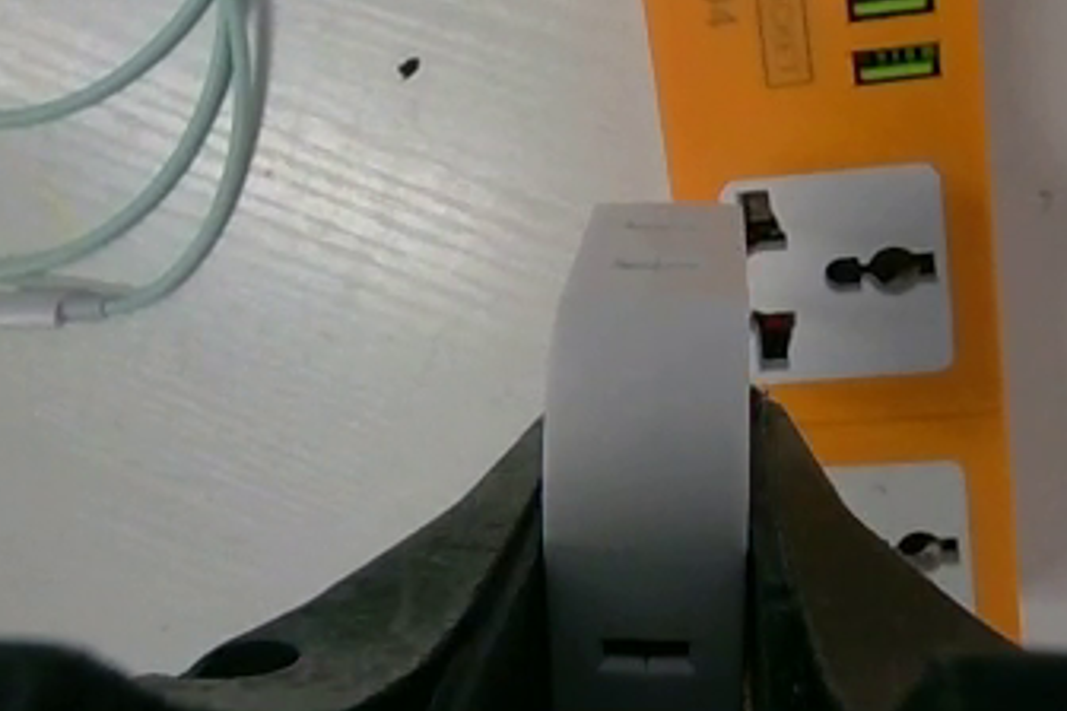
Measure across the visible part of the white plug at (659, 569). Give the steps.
Physical size ~ 1.5 cm
Endpoints: (543, 567), (747, 572)
Size in the image = sqrt((747 - 543)**2 + (572 - 567)**2) = 204 px
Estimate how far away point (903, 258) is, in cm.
19.0
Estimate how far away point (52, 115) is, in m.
0.234
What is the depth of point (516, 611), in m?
0.084
